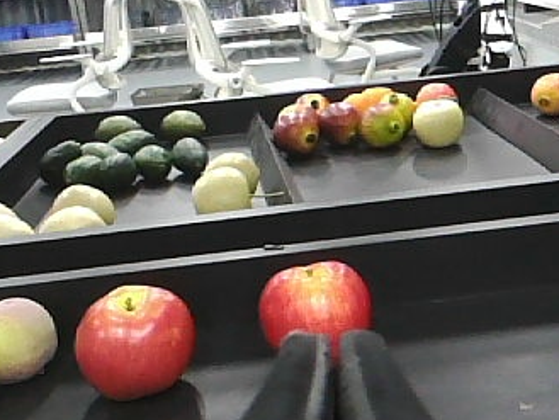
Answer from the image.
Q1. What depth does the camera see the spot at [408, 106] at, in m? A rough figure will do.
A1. 1.45 meters.

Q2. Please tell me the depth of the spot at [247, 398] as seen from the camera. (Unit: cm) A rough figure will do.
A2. 72 centimeters.

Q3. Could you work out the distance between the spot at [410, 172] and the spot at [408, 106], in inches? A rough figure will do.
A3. 9 inches.

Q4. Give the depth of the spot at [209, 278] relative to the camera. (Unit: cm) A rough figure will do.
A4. 83 centimeters.

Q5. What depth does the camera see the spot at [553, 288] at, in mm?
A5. 845 millimeters.

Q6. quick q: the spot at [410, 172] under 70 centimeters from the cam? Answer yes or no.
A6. No.

